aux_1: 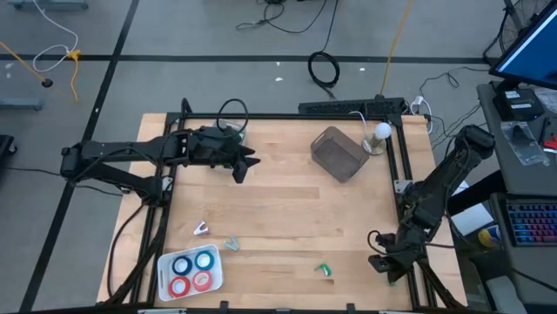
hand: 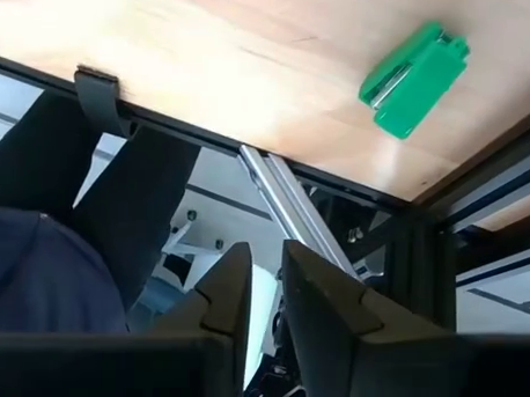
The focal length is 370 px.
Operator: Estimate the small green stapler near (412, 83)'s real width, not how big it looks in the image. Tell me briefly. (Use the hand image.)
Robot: Close to 2.6 centimeters.
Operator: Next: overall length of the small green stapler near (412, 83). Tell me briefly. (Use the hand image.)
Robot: It's 4.0 centimeters long.
